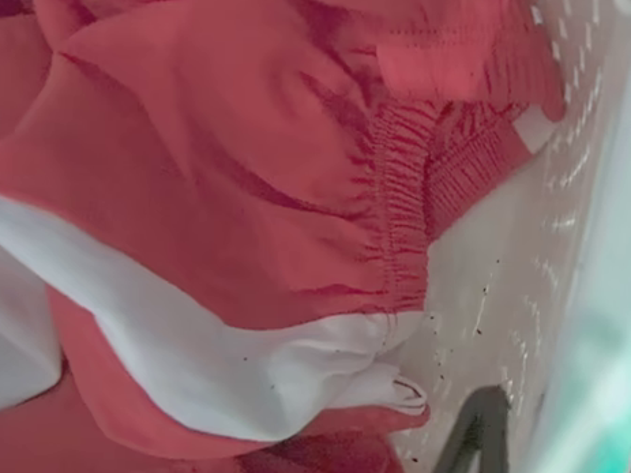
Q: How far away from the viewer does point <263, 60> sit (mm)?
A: 176
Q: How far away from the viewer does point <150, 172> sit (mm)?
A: 175
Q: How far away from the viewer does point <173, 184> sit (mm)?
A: 175
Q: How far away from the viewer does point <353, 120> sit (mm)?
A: 175
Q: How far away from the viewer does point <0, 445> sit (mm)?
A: 208
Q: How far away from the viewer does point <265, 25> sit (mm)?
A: 178
